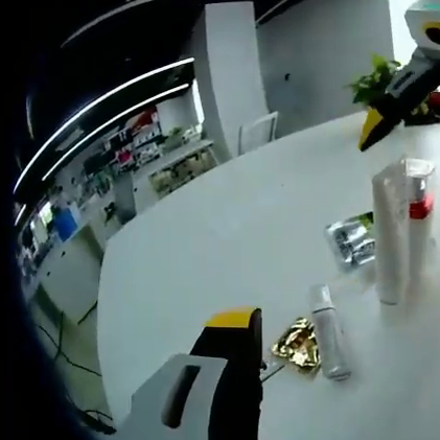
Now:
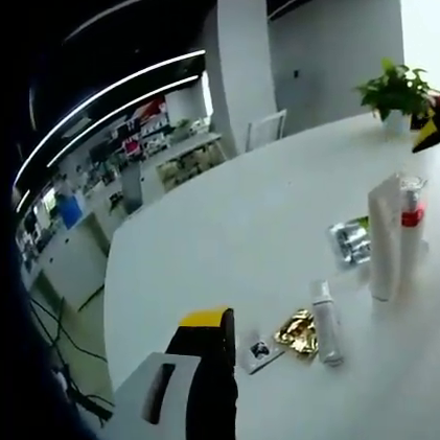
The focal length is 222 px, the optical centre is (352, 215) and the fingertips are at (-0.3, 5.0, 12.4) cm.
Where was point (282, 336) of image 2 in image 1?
[280, 348]
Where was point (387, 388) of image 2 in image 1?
[400, 401]
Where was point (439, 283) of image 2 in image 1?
out of view
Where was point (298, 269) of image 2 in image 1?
[295, 273]
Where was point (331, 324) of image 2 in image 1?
[334, 334]
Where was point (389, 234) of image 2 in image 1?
[396, 227]
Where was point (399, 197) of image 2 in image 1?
[406, 185]
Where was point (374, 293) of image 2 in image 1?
[381, 296]
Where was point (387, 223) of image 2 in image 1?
[394, 213]
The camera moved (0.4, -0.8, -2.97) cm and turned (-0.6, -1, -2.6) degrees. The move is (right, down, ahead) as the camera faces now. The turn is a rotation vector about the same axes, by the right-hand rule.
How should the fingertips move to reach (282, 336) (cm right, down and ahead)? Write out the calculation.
In image 1: (280, 348)
Lens distortion: too large to triangulate
Depth: about 25.4 cm
Right of the camera: about -9.3 cm
Down from the camera: about 16.0 cm
From the fingertips = (right, down, depth) - fingertips = (-9.3, 16.0, 25.4) - (-0.3, 5.0, 12.4) = (-9.0, 11.0, 13.0) cm
Between the fingers? no
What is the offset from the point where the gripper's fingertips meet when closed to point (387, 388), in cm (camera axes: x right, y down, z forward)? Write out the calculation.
In image 1: (400, 401)
Lens distortion: too large to triangulate
Depth: about 19.0 cm
Right of the camera: about 3.9 cm
Down from the camera: about 19.3 cm
From the fingertips = (right, down, depth) - fingertips = (3.9, 19.3, 19.0) - (-0.3, 5.0, 12.4) = (4.2, 14.3, 6.6) cm
Between the fingers? no
